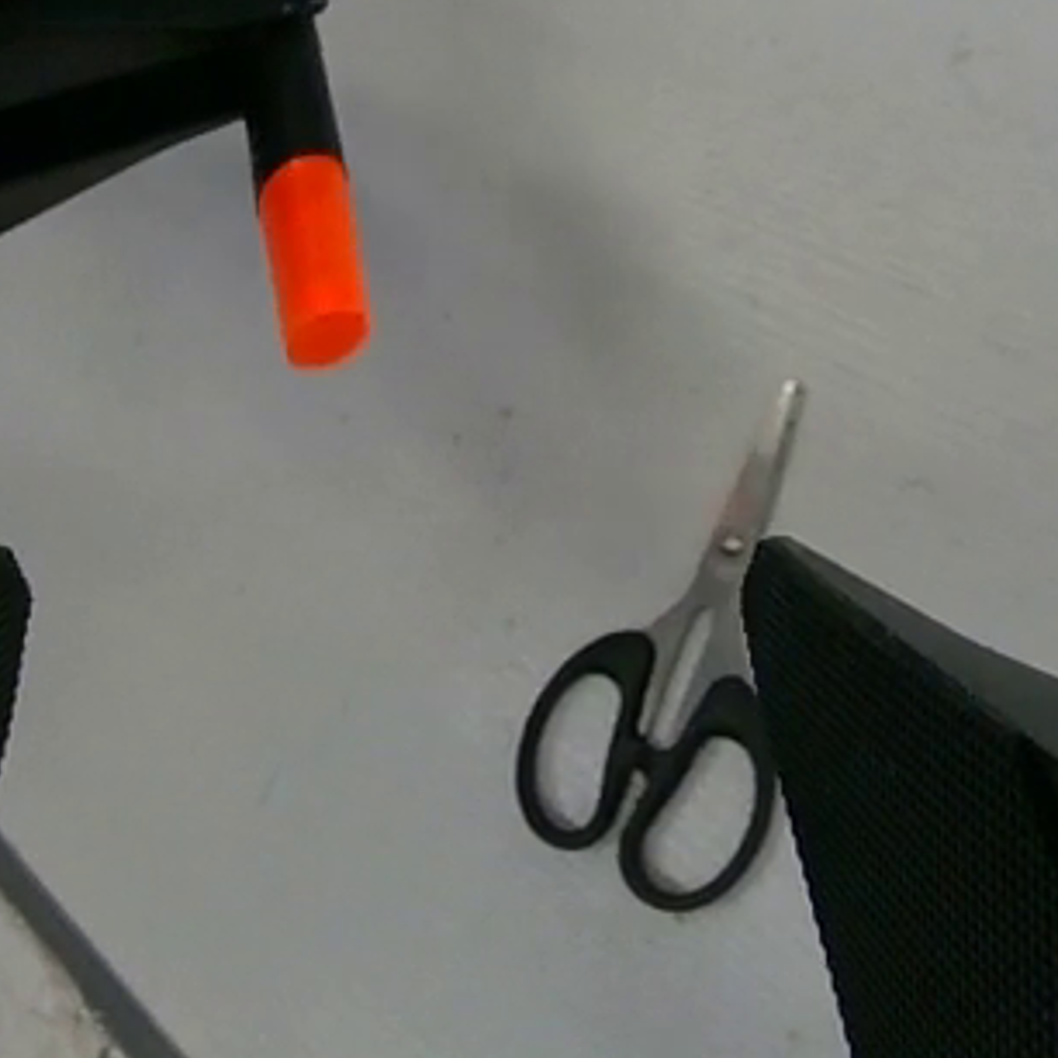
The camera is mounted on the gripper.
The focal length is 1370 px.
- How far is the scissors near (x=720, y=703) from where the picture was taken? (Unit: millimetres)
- Its depth is about 293 millimetres.
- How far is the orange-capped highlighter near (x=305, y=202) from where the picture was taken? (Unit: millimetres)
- Its depth is about 250 millimetres.
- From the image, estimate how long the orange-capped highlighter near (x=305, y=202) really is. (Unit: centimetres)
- 3.9 centimetres end to end.
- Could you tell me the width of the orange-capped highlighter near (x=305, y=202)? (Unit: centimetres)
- It's about 1.6 centimetres across.
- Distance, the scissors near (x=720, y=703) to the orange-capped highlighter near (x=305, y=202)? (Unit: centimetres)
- Roughly 14.1 centimetres.
